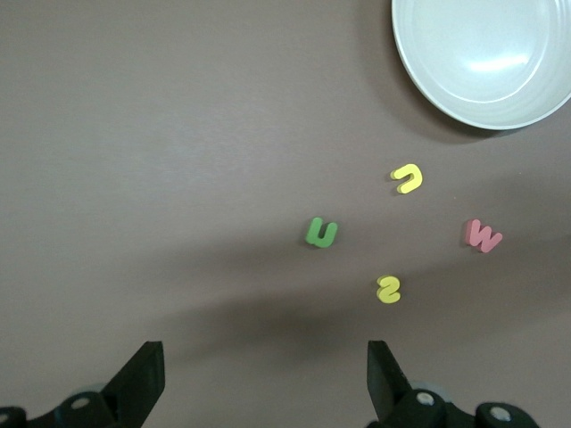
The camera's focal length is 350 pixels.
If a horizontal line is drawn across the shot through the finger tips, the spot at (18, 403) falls below it.
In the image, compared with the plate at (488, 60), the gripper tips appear lower.
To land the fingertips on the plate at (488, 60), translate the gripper 19.4 centimeters right, 19.4 centimeters up and 16.9 centimeters forward.
